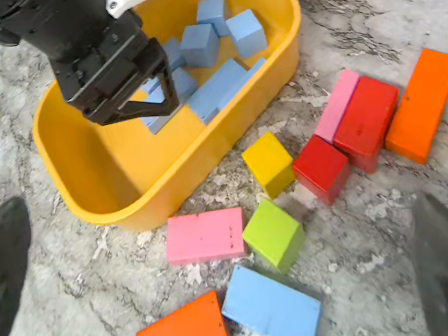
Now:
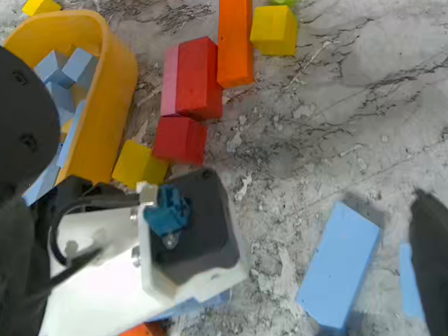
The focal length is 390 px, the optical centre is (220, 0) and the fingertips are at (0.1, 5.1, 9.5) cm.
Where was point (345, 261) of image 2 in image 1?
out of view
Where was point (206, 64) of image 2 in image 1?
[385, 114]
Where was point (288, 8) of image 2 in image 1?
out of view
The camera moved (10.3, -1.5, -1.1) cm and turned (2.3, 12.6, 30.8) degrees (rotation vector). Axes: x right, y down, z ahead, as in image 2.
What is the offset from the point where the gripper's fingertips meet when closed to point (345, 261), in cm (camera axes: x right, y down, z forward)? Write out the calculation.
Match in image 1: out of view, so can't triangulate
Depth by eye ≈ 23.4 cm
Right of the camera ≈ 7.5 cm
Down from the camera ≈ 14.7 cm
Offset = (right, down, depth) - fingertips = (7.5, 14.7, 23.4) - (0.1, 5.1, 9.5) = (7.4, 9.6, 13.9) cm
Would the fingertips close on that exact spot? no
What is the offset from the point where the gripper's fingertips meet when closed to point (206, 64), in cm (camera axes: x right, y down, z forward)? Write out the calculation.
Match in image 1: (385, 114)
Lens distortion: small
Without the rotation = (385, 114) rotated by (-2.3, -12.6, -30.8) degrees = (331, 48)
Disparity in x = 331 - 206 = 125 px
Pixels from centre = 331 - 220 = 111 px
Depth = (focal length · move right - pixels from centre · move ahead) / disparity = (390 · 10.3 - 111 · (-1.1)) / 125 = (4017 - (-122.1)) / 125 = 4139.1 / 125 = 33.1 cm
Right of the camera ≈ -1.2 cm
Down from the camera ≈ 5.1 cm
Offset = (right, down, depth) - fingertips = (-1.2, 5.1, 33.1) - (0.1, 5.1, 9.5) = (-1.3, 0.0, 23.6) cm
Would the fingertips close on that exact spot? no
